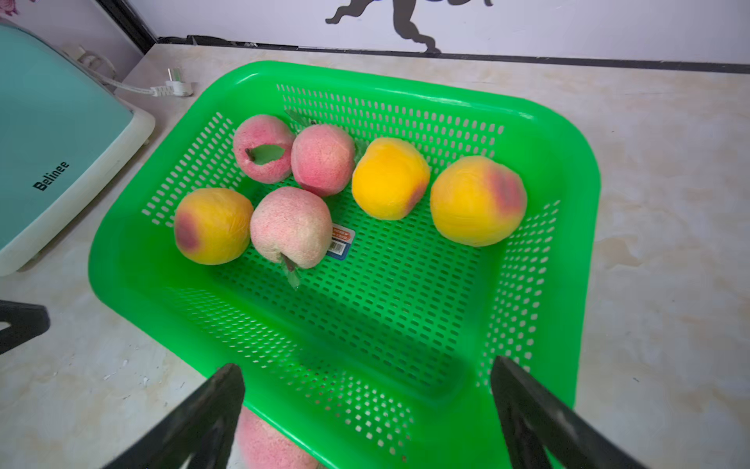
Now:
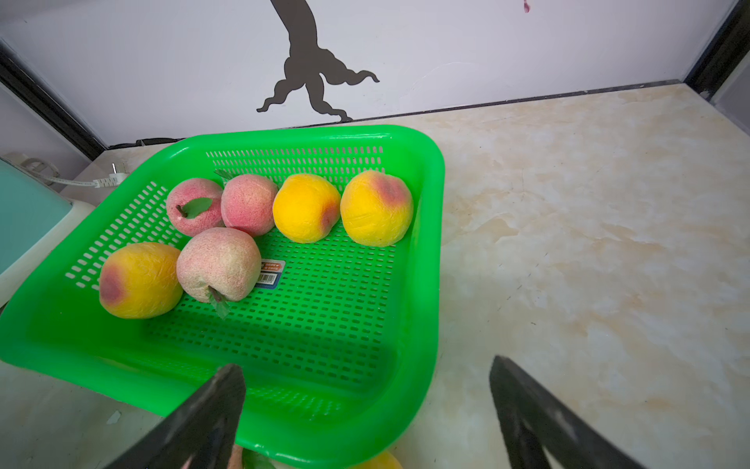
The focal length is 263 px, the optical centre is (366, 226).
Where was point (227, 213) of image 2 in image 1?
[300, 169]
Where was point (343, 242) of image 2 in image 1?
[422, 224]
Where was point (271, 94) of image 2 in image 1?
[346, 3]
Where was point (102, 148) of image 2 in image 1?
[152, 39]
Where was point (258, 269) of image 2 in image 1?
[329, 239]
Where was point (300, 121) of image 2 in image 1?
[374, 43]
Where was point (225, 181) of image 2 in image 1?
[294, 123]
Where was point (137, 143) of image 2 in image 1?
[188, 40]
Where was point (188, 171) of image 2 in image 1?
[254, 103]
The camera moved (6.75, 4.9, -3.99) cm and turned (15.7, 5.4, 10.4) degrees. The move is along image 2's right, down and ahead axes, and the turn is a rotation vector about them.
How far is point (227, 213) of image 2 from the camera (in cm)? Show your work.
Same point in image 1: (300, 169)
Lens distortion: small
With the camera's turn undone = (300, 169) rotated by (-15.7, -5.4, -10.4) degrees = (271, 256)
Disparity in x = 271 - 227 = 44 px
Pixels from centre = 271 - 366 = -95 px
Depth = (focal length · move right - pixels from centre · move ahead) / disparity = (263 · 6.75 - (-95) · (-3.99)) / 44 = (1775.25 - 379.05) / 44 = 1396.2 / 44 = 31.7 cm
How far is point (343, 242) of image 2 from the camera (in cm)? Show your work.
Same point in image 1: (422, 224)
Lens distortion: small
With the camera's turn undone = (422, 224) rotated by (-15.7, -5.4, -10.4) degrees = (403, 289)
Disparity in x = 403 - 343 = 60 px
Pixels from centre = 403 - 366 = 37 px
Depth = (focal length · move right - pixels from centre · move ahead) / disparity = (263 · 6.75 - 37 · (-3.99)) / 60 = (1775.25 - (-147.63)) / 60 = 1922.88 / 60 = 32.0 cm
